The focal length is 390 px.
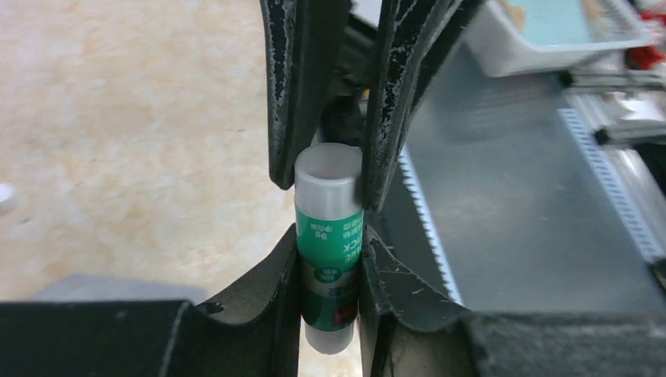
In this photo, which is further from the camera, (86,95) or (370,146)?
(86,95)

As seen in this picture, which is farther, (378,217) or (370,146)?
(378,217)

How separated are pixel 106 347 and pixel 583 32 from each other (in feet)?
2.956

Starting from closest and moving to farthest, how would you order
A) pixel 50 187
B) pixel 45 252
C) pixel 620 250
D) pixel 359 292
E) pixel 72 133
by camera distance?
1. pixel 359 292
2. pixel 45 252
3. pixel 50 187
4. pixel 72 133
5. pixel 620 250

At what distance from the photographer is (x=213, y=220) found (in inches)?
16.56

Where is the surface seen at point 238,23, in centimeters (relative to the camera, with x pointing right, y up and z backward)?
(-13.9, 24.0, -56.4)

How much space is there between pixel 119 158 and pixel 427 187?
37.6 cm

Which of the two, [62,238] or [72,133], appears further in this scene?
[72,133]

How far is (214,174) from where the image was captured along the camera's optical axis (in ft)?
1.461

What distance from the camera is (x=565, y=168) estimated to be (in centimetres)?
62.8

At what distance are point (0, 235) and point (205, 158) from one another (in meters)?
0.203

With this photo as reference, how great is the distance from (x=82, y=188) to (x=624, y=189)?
2.583ft

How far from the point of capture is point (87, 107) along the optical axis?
0.436 m

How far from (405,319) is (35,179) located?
44.6 cm

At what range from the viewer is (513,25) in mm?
572

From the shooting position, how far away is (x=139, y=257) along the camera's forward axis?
0.382 m

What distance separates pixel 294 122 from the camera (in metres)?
0.091

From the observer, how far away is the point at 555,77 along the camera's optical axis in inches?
28.94

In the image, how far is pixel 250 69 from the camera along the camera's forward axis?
1.743 ft

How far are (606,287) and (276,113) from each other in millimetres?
619

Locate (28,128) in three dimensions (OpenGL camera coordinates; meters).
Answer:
(-0.322, 0.063, -0.405)

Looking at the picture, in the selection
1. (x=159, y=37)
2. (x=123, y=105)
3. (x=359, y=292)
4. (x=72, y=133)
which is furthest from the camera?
(x=159, y=37)

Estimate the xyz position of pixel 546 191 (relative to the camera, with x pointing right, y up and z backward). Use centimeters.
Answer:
(32.5, -0.5, -59.0)
